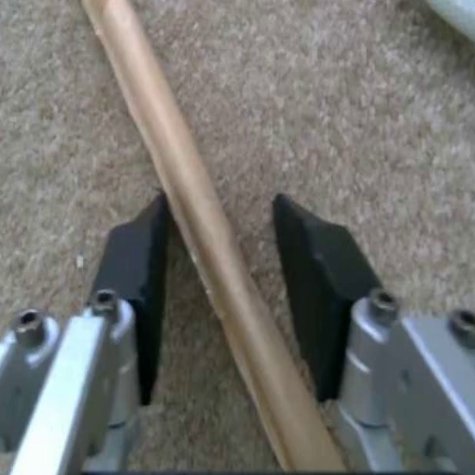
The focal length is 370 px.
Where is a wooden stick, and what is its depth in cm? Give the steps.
Pixel: (182, 181)
Endpoints: (175, 220), (219, 199)
Size in the image = sqrt((219 - 175)**2 + (220 - 199)**2) = 49 px
Real size ~ 1.6 cm
Distance = focal length * real size / size in the image = 370 * 1.6 / 49 = 12.1 cm
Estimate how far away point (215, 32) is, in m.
0.15
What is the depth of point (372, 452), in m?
0.08
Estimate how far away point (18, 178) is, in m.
0.14
